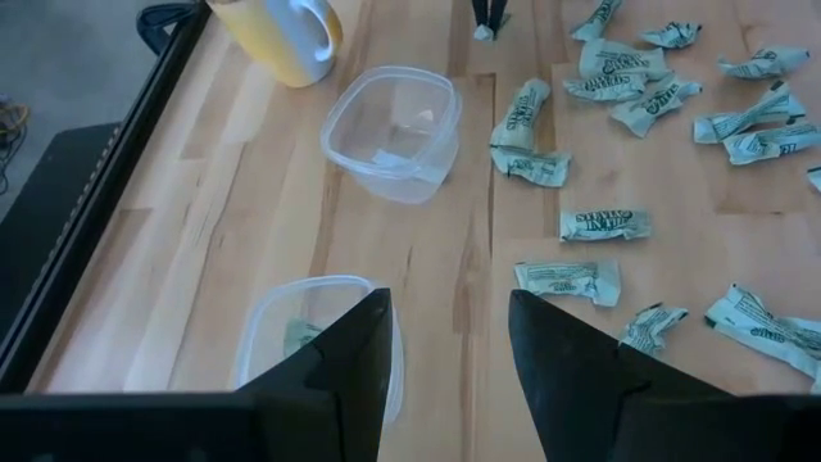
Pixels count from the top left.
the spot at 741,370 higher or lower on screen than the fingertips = Lower
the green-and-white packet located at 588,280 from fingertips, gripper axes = Right: 8.9 cm / down: 5.0 cm / forward: 11.8 cm
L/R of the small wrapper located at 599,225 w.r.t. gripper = Right
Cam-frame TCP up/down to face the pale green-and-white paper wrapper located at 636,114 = Up
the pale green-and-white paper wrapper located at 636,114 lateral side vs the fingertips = Right
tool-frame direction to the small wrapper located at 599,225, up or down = Down
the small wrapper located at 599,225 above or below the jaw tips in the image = Above
